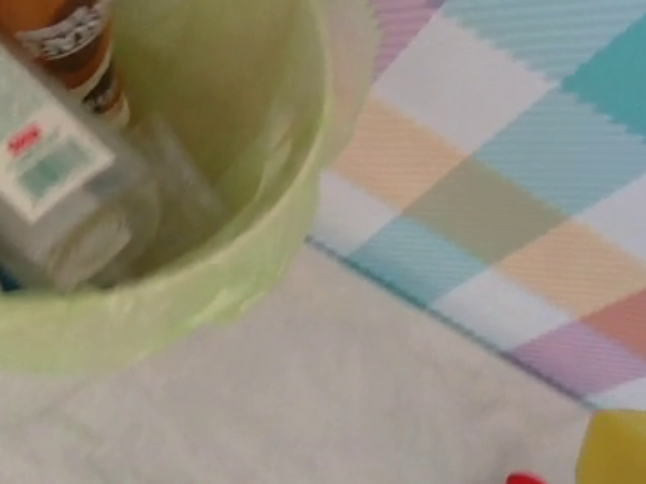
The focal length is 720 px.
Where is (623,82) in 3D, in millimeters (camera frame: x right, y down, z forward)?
(175, -95, 443)

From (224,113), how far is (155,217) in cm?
12.0

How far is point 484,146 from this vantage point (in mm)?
512

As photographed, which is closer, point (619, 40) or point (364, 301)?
point (619, 40)

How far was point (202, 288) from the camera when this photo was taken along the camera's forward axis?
0.240 m

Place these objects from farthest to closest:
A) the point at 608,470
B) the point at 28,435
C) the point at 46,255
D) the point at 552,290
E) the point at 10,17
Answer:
the point at 552,290
the point at 28,435
the point at 10,17
the point at 46,255
the point at 608,470

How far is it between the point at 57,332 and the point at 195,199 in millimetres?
101

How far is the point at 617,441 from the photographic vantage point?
94 millimetres

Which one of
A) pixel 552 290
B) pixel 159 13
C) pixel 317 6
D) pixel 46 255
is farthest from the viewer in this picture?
pixel 552 290

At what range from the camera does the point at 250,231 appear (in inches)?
9.74

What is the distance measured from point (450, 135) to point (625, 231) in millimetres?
143

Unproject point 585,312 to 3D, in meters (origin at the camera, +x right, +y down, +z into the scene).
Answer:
(0.209, 0.055, 0.623)

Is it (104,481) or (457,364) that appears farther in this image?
(457,364)

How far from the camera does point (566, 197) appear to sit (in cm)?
52.9

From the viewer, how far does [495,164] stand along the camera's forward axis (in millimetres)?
524

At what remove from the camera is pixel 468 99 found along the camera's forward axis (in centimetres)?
48.4

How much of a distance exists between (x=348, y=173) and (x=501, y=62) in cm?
16.0

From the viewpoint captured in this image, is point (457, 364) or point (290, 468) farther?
point (457, 364)

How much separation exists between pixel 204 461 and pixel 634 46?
382mm

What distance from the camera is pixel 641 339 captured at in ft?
2.064

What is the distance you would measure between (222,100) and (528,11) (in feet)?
0.610

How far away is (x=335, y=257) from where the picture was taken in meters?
0.655

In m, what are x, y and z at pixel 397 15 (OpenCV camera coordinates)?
(0.046, -0.141, 0.446)
